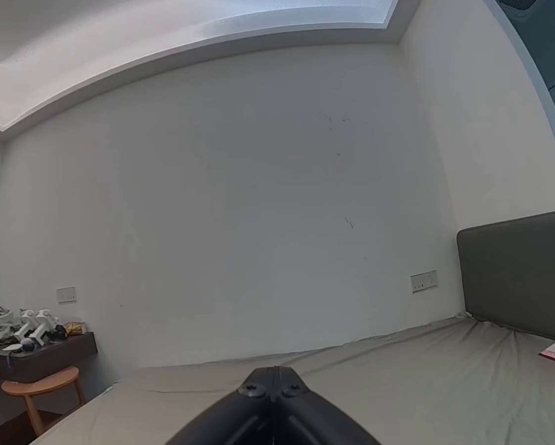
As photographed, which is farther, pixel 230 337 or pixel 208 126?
pixel 208 126

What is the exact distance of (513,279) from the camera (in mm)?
966

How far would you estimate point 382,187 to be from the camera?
4.991 feet

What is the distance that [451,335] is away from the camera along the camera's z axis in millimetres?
1130

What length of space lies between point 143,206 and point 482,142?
1.88 metres

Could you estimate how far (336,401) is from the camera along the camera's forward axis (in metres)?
0.82

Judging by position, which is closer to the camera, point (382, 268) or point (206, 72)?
point (382, 268)

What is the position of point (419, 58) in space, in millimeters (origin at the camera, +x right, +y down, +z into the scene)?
(918, -1090, 1495)

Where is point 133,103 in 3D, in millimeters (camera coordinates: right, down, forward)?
(-961, -822, 1633)

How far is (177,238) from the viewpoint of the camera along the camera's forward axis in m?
1.50

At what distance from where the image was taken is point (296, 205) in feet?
4.96

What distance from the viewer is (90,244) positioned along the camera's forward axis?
1.50m

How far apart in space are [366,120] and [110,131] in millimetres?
1632

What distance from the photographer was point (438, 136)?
5.012 feet

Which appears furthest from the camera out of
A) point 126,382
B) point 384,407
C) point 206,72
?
point 206,72

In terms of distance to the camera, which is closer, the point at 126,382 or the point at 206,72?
the point at 126,382

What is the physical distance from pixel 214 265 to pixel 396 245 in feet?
3.31

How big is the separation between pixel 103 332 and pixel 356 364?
146.4 cm

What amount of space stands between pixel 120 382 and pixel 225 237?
3.236ft

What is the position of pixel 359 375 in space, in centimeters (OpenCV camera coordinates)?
(33.7, 61.0, 99.1)

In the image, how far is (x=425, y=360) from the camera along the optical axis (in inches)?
37.95

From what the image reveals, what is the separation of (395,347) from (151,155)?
1.71 meters

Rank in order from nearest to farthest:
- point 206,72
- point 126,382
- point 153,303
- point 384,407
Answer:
point 384,407
point 126,382
point 153,303
point 206,72
